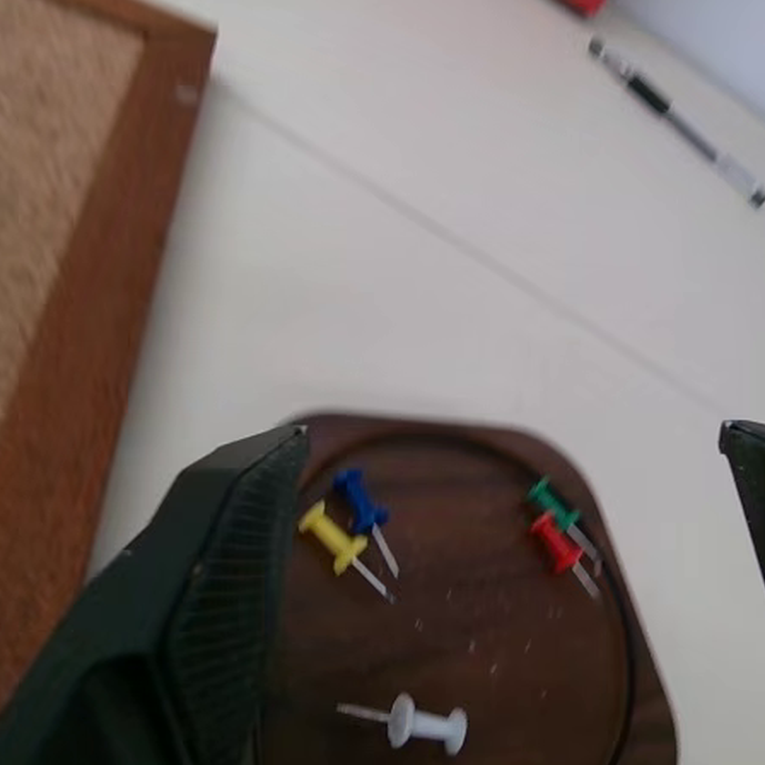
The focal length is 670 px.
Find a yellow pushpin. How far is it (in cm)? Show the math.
Location: (347, 547)
Opposite edges: (311, 507), (382, 595)
Size in the image = √((382 - 311)² + (595 - 507)²) = 113 px
Physical size ≈ 2.3 cm
Distance from the camera = focal length × physical size / size in the image = 670 × 2.3 / 113 = 13.6 cm
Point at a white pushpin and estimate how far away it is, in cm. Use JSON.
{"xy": [405, 723], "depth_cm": 12.1}
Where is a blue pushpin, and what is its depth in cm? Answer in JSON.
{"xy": [371, 514], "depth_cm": 14.2}
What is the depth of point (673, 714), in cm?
15.5
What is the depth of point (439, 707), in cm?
12.9
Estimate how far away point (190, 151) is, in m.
0.19
